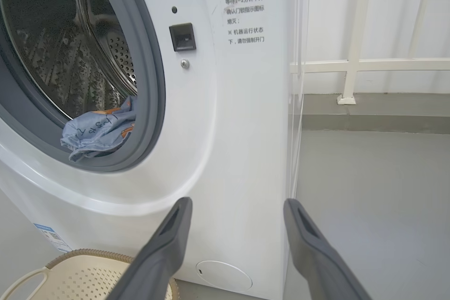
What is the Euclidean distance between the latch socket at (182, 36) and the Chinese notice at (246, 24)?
approx. 6.7cm
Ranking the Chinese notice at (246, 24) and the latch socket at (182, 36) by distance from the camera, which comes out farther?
the latch socket
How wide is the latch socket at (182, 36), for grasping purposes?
approx. 2.1cm
